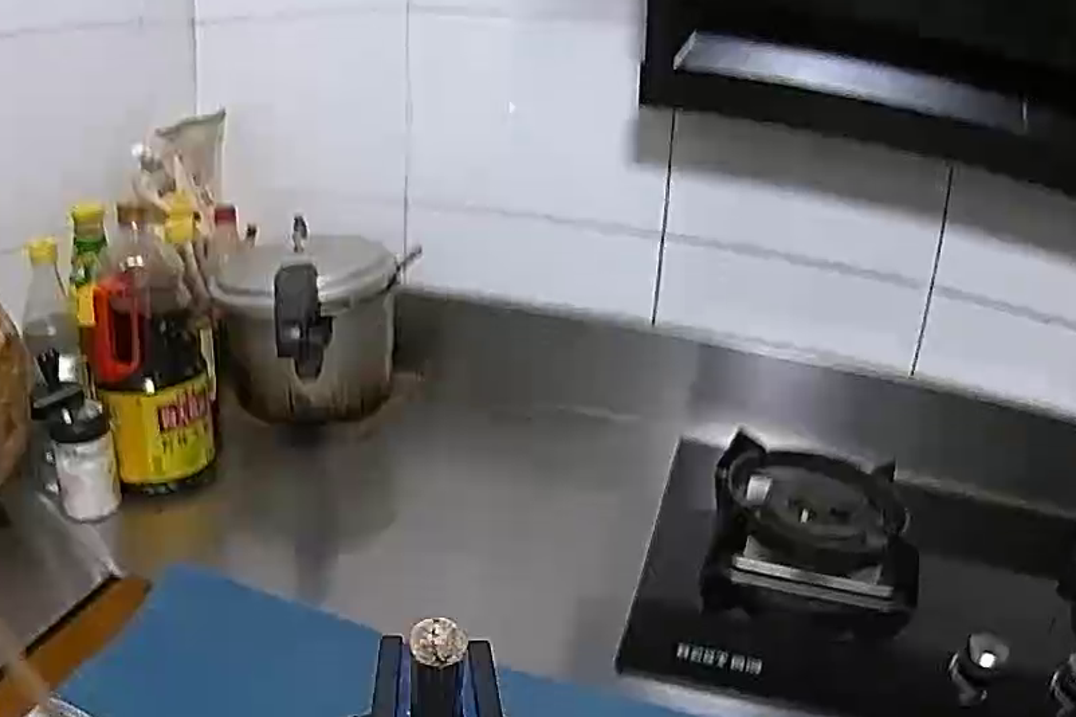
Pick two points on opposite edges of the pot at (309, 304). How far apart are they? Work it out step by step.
True size ≈ 22.5 cm
Opposite edges: (292, 421), (309, 234)
Size in pixels = √((309 − 292)² + (421 − 234)²) = 188 px
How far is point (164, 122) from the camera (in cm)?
101.6
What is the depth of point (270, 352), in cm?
90.5
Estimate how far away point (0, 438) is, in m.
0.672
